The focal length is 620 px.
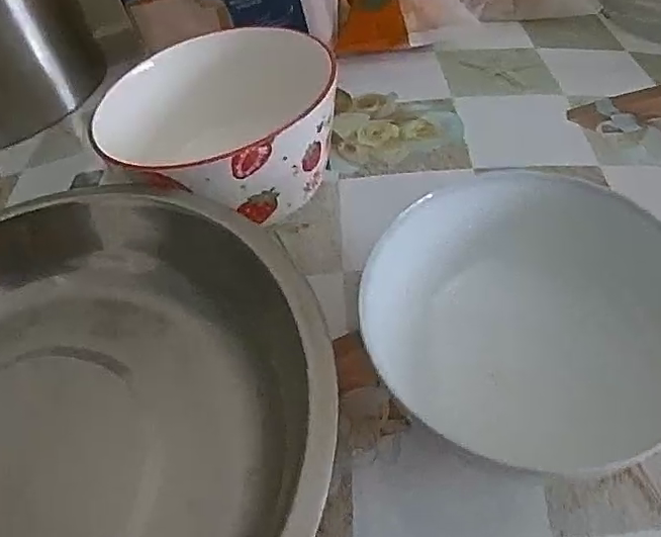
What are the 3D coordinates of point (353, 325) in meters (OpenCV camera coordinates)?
(0.009, 0.023, 0.250)

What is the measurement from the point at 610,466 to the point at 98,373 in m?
0.178

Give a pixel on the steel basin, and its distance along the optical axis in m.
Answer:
[82,398], 0.213 m

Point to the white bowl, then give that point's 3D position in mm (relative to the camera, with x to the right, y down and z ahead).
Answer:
(535, 327), at (72, 19, 211)

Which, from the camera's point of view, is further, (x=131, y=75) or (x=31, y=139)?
(x=31, y=139)

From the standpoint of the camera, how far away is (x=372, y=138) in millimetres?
330

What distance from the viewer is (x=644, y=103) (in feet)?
1.090

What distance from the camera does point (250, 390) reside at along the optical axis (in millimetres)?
200

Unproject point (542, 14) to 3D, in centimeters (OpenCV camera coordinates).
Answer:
(14.9, -18.7, 40.1)

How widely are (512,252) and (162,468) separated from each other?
14.5 centimetres

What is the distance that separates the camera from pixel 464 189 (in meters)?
0.217

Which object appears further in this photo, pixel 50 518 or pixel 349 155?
pixel 349 155

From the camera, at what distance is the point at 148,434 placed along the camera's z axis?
0.652 ft

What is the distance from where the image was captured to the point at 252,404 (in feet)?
0.646

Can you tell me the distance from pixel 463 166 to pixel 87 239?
181 millimetres

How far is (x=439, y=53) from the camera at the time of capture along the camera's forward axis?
38.5 centimetres

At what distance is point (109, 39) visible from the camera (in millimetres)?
489

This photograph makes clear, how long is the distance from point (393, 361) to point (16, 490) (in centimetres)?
13.9

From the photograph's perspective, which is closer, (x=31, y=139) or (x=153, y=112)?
(x=153, y=112)
